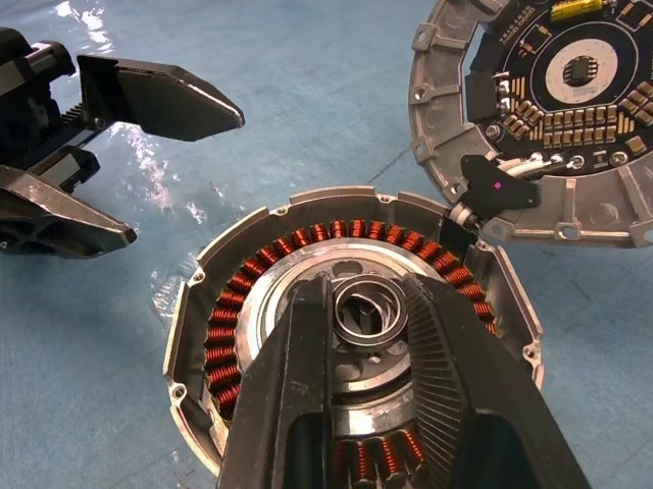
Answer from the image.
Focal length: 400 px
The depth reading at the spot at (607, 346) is 126 millimetres.
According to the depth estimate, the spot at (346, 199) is 132 millimetres from the camera.
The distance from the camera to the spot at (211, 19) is 358 millimetres.
